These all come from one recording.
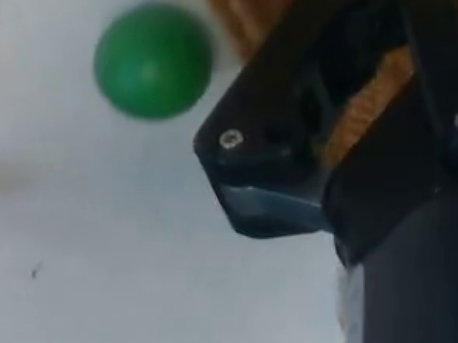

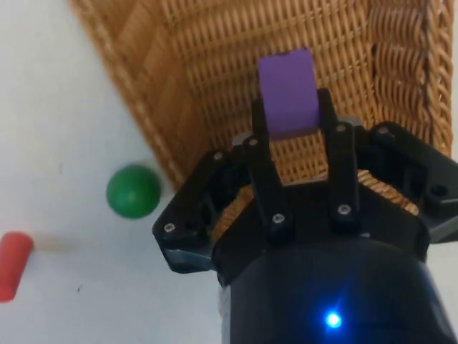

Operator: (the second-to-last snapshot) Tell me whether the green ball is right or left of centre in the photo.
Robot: left
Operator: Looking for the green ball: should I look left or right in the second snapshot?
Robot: left
